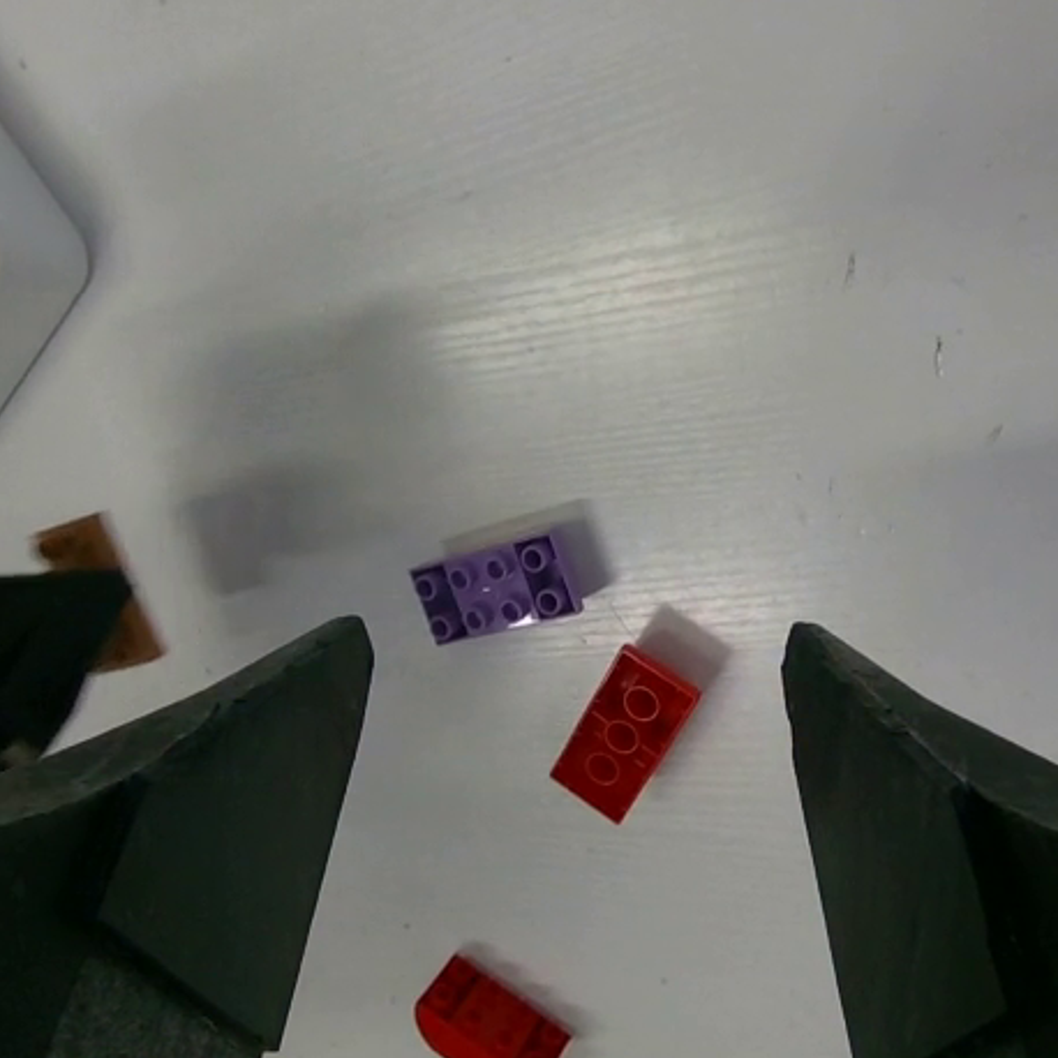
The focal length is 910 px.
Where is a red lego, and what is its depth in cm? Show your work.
Position in the image: (641, 708)
Endpoints: (588, 712), (662, 758)
Size in pixels = √((662 − 588)² + (758 − 712)²) = 87 px
Physical size ≈ 3.1 cm
Depth = focal length × physical size ÷ size in pixels = 910 × 3.1 ÷ 87 = 32.4 cm
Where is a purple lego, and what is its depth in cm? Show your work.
Position in the image: (511, 585)
Endpoints: (486, 550), (506, 628)
Size in pixels = √((506 − 486)² + (628 − 550)²) = 81 px
Physical size ≈ 3.0 cm
Depth = focal length × physical size ÷ size in pixels = 910 × 3.0 ÷ 81 = 33.7 cm
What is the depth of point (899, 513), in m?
0.29
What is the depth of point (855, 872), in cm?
10.4
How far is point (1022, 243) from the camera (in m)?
0.26
